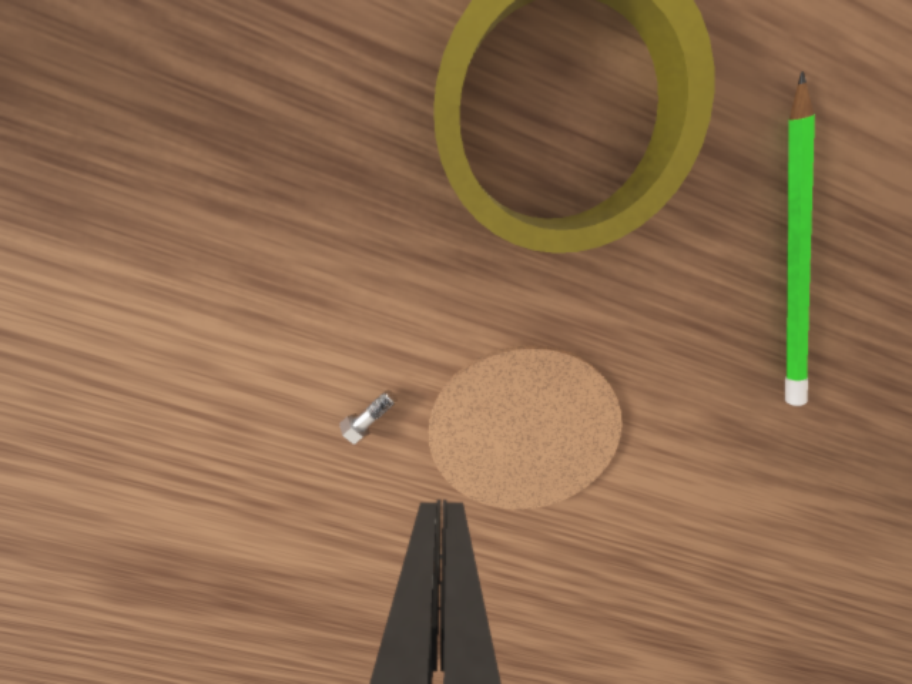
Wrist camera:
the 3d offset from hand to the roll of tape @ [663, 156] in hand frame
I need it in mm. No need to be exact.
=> 79 millimetres to the right, 98 millimetres up and 75 millimetres forward from the fingertips.
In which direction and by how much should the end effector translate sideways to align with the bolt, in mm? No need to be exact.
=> It's 40 millimetres to the left.
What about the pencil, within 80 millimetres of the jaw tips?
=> no
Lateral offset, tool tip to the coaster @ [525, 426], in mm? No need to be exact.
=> 39 millimetres to the right or so.
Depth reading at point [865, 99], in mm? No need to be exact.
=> Approximately 178 millimetres.
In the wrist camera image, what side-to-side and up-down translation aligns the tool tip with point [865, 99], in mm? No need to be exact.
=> It needs 160 millimetres to the right and 117 millimetres up.
